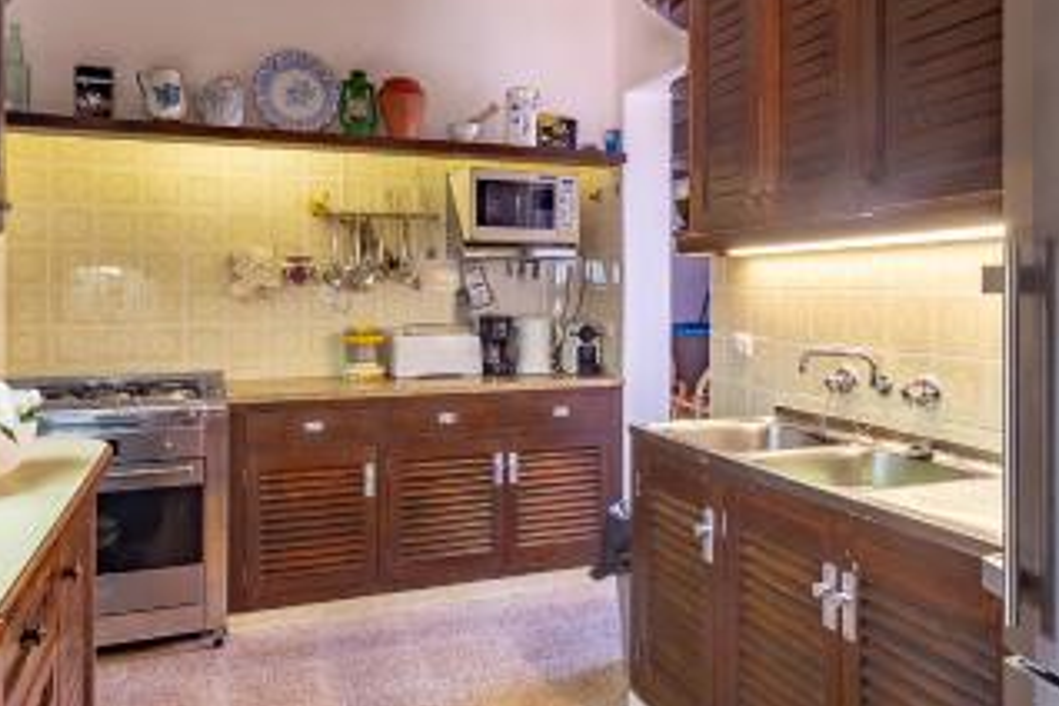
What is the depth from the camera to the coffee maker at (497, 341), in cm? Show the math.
Edges: (496, 313), (496, 376)
Physical span across the view ≈ 27.3 cm
Span in the image = 376 - 313 = 63 px
Focal length ≈ 830 px
Depth = focal length × physical span / span in the image = 830 × 27.3 / 63 = 359.7 cm
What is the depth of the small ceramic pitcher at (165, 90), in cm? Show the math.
Edges: (162, 66), (162, 120)
Physical span across the view ≈ 19.6 cm
Span in the image = 120 - 66 = 54 px
Depth = focal length × physical span / span in the image = 830 × 19.6 / 54 = 301.3 cm
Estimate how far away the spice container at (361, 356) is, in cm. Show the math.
Edges: (364, 326), (364, 381)
Physical span across the view ≈ 22.9 cm
Span in the image = 381 - 326 = 55 px
Depth = focal length × physical span / span in the image = 830 × 22.9 / 55 = 345.6 cm
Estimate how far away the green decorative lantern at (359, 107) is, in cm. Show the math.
Edges: (354, 68), (360, 136)
Physical span across the view ≈ 27.4 cm
Span in the image = √((360 - 354)² + (136 - 68)²) = 68 px
Depth = focal length × physical span / span in the image = 830 × 27.4 / 68 = 334.4 cm
